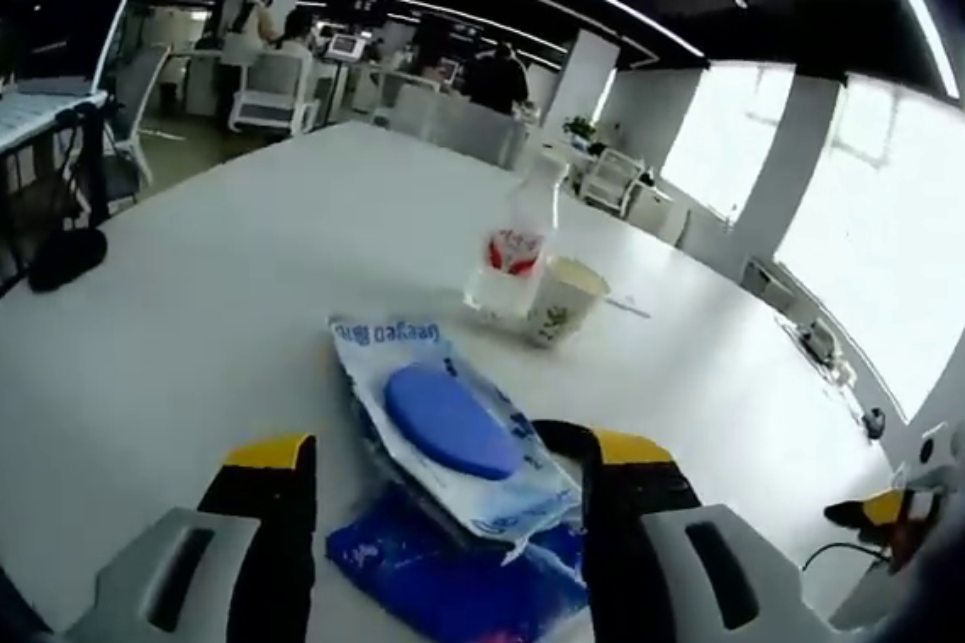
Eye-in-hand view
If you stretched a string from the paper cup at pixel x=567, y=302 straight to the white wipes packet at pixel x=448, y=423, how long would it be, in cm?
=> Around 17 cm, point to point.
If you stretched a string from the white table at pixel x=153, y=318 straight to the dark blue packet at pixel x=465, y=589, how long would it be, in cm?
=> Around 29 cm, point to point.
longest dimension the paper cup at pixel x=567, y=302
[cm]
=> 10 cm or so.
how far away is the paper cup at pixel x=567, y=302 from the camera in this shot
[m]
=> 0.32 m or so.
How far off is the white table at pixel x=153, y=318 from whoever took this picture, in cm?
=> The camera is 22 cm from the white table at pixel x=153, y=318.
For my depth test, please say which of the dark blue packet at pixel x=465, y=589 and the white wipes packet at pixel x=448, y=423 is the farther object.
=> The white wipes packet is farther.
